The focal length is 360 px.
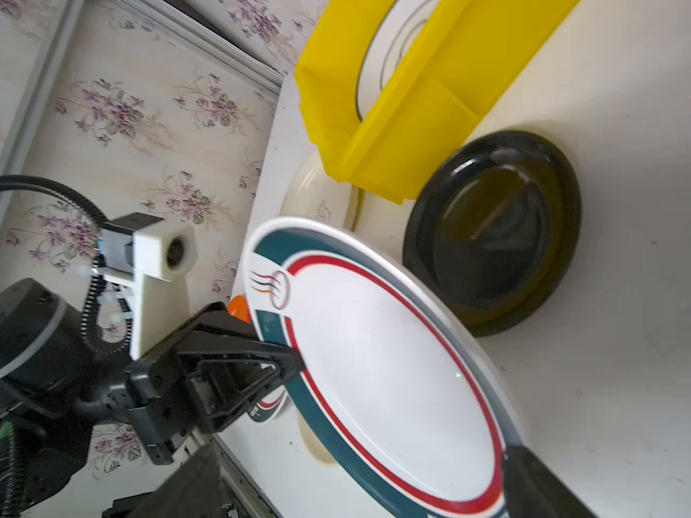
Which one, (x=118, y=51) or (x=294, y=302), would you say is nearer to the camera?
(x=294, y=302)

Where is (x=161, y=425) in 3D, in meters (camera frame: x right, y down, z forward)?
(-0.114, 0.098, 0.230)

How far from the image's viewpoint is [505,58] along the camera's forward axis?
0.279 meters

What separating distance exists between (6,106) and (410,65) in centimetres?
71.6

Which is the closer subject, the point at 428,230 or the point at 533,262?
the point at 533,262

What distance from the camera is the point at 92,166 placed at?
68.7 cm

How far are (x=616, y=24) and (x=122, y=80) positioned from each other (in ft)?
2.626

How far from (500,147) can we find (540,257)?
3.48 inches

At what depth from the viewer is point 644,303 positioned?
0.190 metres

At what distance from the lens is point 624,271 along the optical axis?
201mm

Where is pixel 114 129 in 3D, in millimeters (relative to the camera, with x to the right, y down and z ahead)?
(-441, -233, 709)

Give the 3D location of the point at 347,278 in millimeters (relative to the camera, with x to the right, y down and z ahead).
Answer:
(1, 8, 167)

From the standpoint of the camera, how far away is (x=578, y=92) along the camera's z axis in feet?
0.819

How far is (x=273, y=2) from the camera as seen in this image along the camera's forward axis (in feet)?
2.285

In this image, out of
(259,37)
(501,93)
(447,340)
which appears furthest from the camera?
(259,37)

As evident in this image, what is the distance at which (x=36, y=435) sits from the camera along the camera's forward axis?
0.886 feet

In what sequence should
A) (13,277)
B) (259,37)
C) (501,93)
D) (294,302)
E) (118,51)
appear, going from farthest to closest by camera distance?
1. (259,37)
2. (118,51)
3. (13,277)
4. (501,93)
5. (294,302)

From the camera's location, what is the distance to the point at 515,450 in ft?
0.289

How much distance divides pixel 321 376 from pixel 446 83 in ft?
0.733

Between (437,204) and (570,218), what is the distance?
0.386ft

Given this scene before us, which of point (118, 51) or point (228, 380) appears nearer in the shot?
point (228, 380)

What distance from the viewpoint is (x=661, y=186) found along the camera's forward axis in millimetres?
196

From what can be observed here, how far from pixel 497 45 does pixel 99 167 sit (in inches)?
28.12
